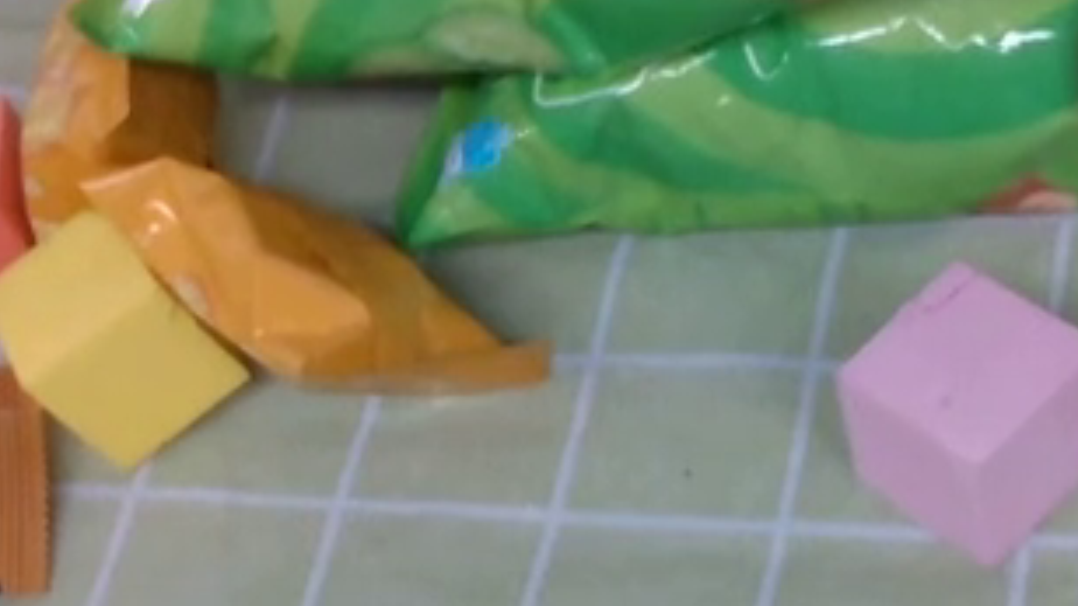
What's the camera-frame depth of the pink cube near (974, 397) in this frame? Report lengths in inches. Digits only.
15.0
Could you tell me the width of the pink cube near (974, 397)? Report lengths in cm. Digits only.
4.7
